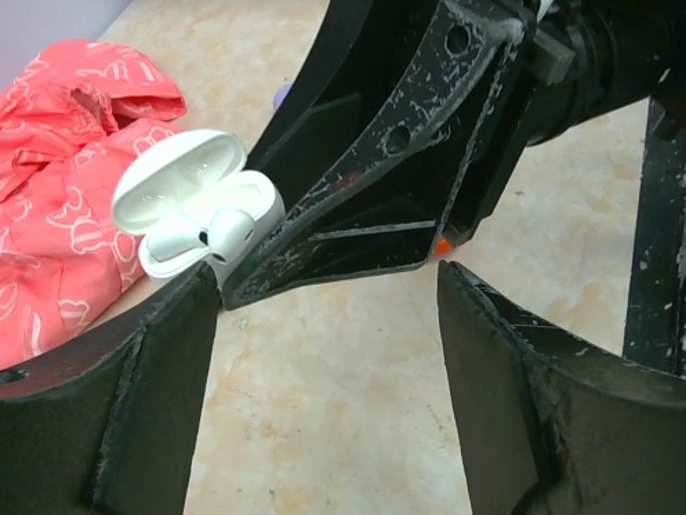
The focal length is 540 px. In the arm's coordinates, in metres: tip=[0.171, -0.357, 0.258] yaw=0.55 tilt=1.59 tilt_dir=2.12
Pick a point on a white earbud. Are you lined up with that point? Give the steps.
White earbud: at (232, 227)
Going straight down, the gripper lands at: (438, 491)
Error right in the picture ≈ -0.029 m
Error up in the picture ≈ 0.020 m
Picture right, in the arm's axes = (cos(yaw), sin(yaw)) = (cos(0.55), sin(0.55)) = (0.853, 0.523)
Picture up, in the arm's axes = (-sin(yaw), cos(yaw)) = (-0.523, 0.853)
Move = error right × picture right + error up × picture up = -0.029 × (0.853, 0.523) + 0.020 × (-0.523, 0.853) = (-0.035, 0.002) m
Goal = tip + move = (0.171, -0.357) + (-0.035, 0.002) = (0.136, -0.355) m
Length of the move = √((-0.035)² + 0.002²) = 0.035 m
Lined up (within 0.02 m)? 0.035 ≥ 0.02, so no
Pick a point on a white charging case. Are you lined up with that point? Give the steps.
White charging case: at (189, 174)
Going straight down, the gripper lands at: (438, 491)
Error right in the picture ≈ -0.040 m
Error up in the picture ≈ 0.035 m
Picture right, in the arm's axes = (cos(yaw), sin(yaw)) = (cos(0.55), sin(0.55)) = (0.853, 0.523)
Picture up, in the arm's axes = (-sin(yaw), cos(yaw)) = (-0.523, 0.853)
Move = error right × picture right + error up × picture up = -0.040 × (0.853, 0.523) + 0.035 × (-0.523, 0.853) = (-0.052, 0.009) m
Goal = tip + move = (0.171, -0.357) + (-0.052, 0.009) = (0.119, -0.348) m
Length of the move = √((-0.052)² + 0.009²) = 0.053 m
Lined up (within 0.02 m)? 0.053 ≥ 0.02, so no
